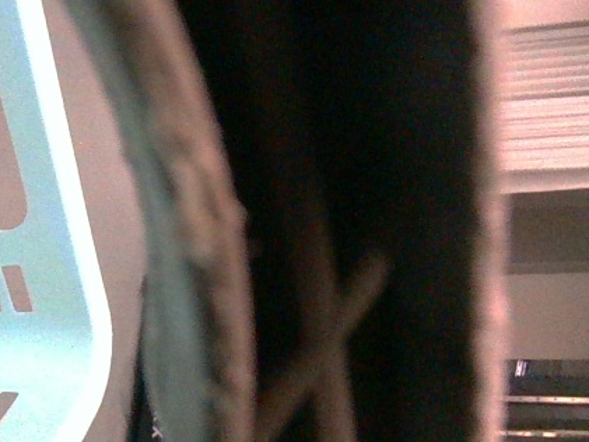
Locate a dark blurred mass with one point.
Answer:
(377, 174)

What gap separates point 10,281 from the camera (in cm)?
23.6

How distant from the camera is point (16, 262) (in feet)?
0.76

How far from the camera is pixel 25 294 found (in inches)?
9.39

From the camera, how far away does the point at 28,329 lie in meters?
0.24
